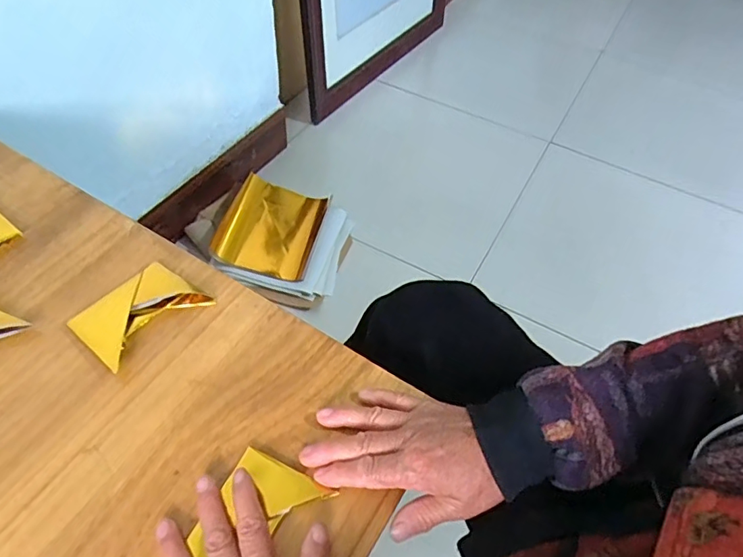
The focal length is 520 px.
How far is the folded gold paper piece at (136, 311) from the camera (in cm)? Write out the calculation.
Opposite edges: (89, 349), (186, 281)
Actual size: about 10.5 cm
Size in the image = sqrt((186 - 89)^2 + (349 - 281)^2) = 118 px
Distance from the camera = focal length * actual size / size in the image = 520 * 10.5 / 118 = 46.3 cm
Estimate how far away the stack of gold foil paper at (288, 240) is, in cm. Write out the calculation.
Opposite edges: (216, 226), (337, 265)
Actual size: about 27.8 cm
Size in the image = sqrt((337 - 216)^2 + (265 - 226)^2) = 127 px
Distance from the camera = focal length * actual size / size in the image = 520 * 27.8 / 127 = 113.8 cm
